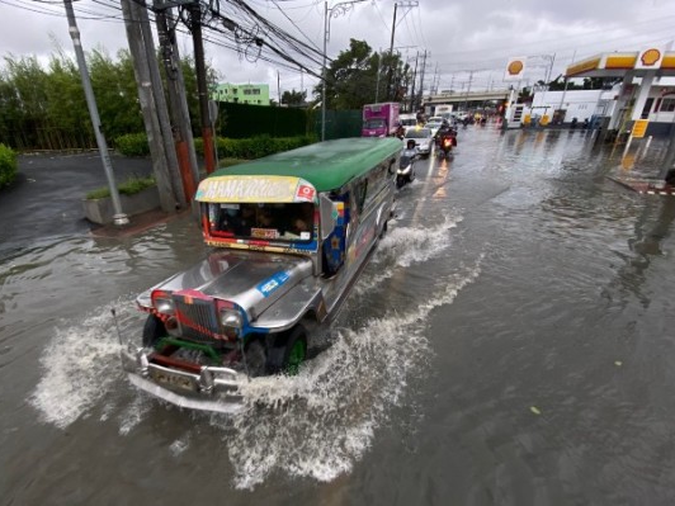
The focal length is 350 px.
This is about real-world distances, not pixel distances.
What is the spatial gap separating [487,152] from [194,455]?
24670mm

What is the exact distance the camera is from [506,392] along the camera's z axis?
164 inches

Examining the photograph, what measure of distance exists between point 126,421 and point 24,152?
880 inches

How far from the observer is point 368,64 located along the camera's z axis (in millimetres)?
43777

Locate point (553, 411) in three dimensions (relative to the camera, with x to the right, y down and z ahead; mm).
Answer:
(2335, 1720, 3922)

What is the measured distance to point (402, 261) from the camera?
301 inches

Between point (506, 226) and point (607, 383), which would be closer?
point (607, 383)

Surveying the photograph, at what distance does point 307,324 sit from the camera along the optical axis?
4.32 meters

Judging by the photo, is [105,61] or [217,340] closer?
[217,340]

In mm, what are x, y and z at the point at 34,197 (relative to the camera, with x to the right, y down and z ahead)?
(-9883, -1822, 10804)

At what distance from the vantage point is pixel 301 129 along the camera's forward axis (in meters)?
22.9

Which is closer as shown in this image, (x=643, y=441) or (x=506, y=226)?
(x=643, y=441)

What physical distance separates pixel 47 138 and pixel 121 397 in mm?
22758

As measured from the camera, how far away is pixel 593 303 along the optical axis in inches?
239

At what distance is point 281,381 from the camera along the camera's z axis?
3.58 metres

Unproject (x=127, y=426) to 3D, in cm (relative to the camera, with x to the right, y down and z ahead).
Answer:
(-220, 182, 351)

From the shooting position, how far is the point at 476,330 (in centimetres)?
533

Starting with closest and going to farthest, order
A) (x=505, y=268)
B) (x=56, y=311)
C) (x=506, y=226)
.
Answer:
(x=56, y=311) → (x=505, y=268) → (x=506, y=226)

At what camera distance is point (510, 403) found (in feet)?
13.1

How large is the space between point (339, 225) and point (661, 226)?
10104 mm

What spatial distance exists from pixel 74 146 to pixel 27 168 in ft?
24.5

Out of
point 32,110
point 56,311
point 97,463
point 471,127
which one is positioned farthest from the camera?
point 471,127

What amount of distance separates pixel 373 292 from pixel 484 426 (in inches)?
119
